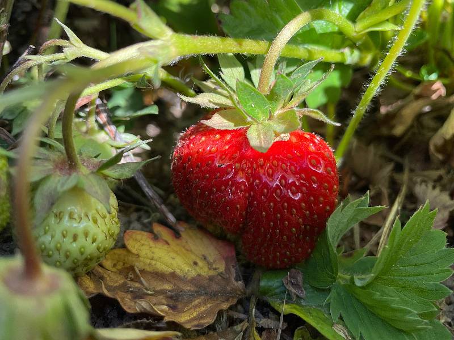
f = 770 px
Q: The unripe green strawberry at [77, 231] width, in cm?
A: approximately 1.9 centimeters
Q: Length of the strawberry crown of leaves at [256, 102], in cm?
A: approximately 3.6 centimeters
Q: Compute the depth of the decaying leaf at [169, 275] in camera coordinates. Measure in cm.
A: approximately 17.7 centimeters
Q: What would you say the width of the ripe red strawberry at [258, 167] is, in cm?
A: approximately 3.5 centimeters
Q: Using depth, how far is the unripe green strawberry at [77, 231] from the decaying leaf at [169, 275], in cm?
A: approximately 2.9 centimeters
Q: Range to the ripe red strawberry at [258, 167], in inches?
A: approximately 6.7 inches
